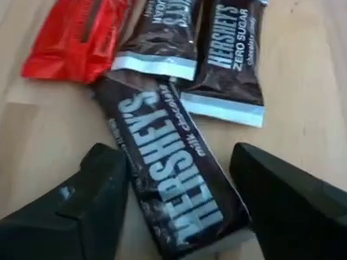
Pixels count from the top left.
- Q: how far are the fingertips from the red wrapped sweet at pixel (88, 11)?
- 2.8 in.
